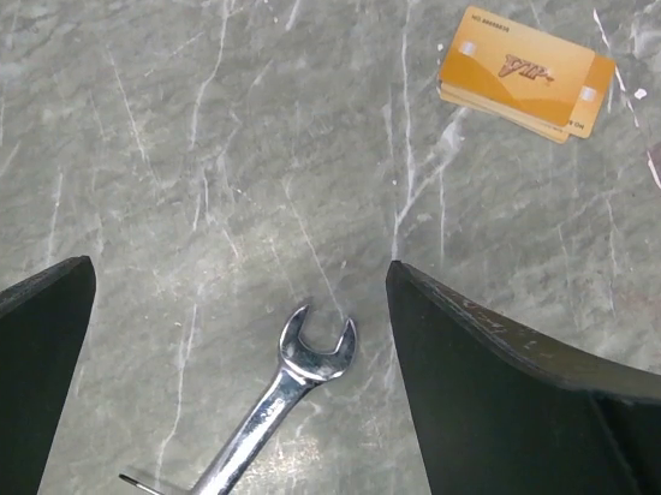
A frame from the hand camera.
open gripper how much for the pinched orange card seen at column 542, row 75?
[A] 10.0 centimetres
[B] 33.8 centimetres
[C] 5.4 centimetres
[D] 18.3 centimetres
[C] 5.4 centimetres
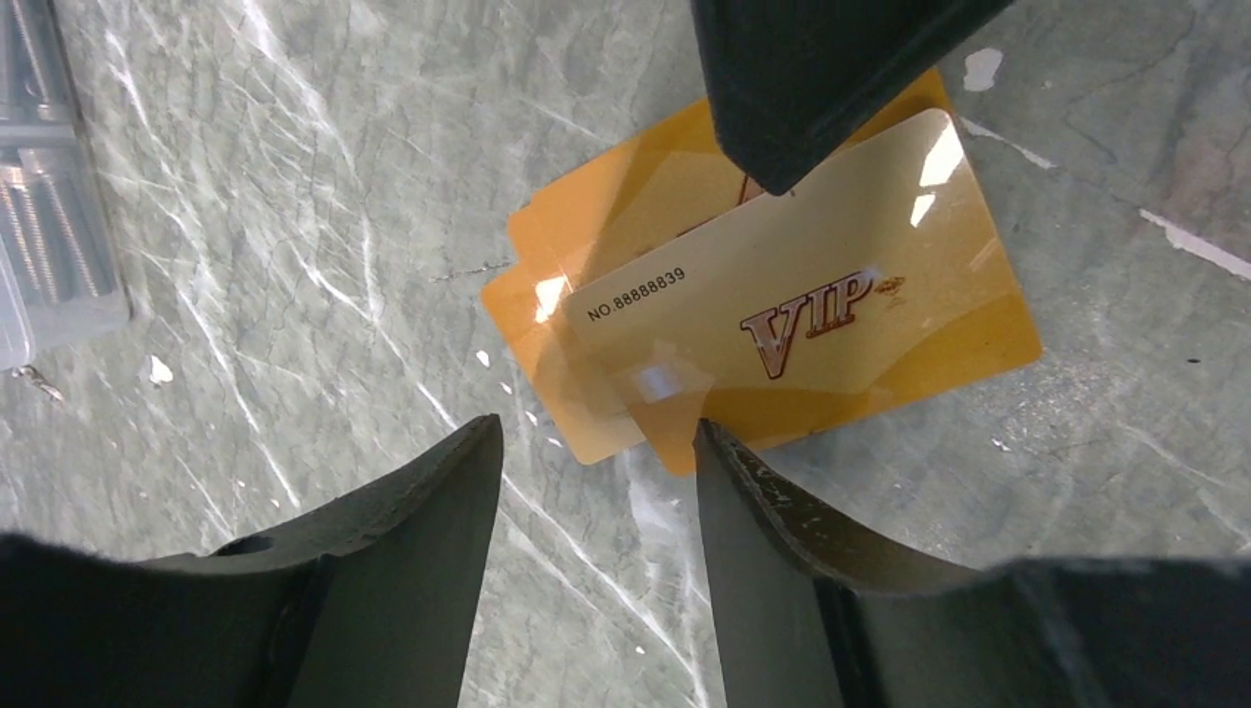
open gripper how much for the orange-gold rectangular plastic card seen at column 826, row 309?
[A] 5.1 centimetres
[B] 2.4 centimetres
[A] 5.1 centimetres
